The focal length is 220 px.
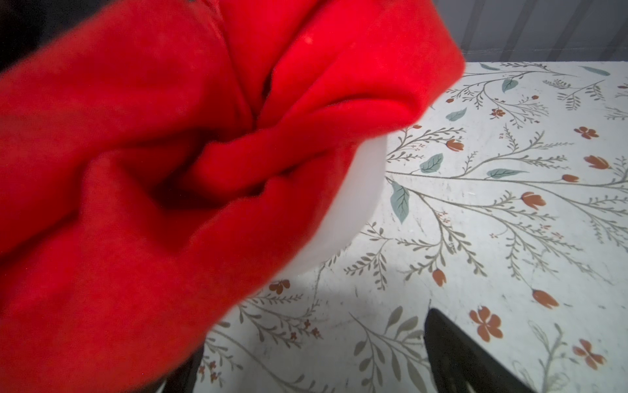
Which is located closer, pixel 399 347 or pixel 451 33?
pixel 399 347

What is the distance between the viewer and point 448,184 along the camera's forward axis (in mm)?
189

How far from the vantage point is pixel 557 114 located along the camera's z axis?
0.225m

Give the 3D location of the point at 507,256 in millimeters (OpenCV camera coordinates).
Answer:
(130, 38, 147)

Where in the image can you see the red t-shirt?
[170, 171]

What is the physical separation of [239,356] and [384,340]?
87mm

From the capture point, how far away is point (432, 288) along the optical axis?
0.464 feet

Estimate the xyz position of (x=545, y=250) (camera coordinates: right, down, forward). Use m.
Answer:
(0.155, 0.034, 0.147)

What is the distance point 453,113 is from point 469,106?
2.3cm

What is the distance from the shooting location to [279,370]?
0.125 m

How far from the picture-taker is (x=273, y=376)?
0.124 meters

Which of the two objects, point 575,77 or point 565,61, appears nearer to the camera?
point 575,77

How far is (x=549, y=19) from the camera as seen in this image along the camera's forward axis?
0.280 metres

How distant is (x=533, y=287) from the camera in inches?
5.30

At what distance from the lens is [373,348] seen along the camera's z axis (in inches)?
4.97

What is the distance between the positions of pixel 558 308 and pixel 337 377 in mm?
132

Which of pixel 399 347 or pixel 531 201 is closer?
pixel 399 347

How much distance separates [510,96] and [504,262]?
20.9 centimetres
